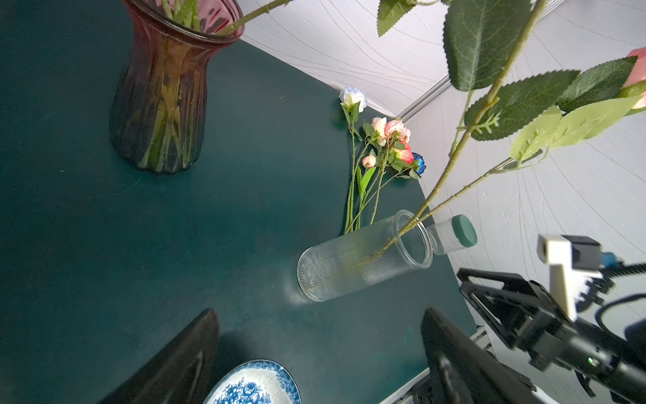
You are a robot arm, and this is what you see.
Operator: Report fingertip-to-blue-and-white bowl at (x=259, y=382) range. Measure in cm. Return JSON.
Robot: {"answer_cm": 23.9}
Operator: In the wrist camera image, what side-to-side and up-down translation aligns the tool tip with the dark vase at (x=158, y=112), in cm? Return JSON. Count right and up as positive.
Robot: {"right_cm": -17.4, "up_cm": 5.2}
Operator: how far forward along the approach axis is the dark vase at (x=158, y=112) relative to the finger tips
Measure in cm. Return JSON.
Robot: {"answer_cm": 19.3}
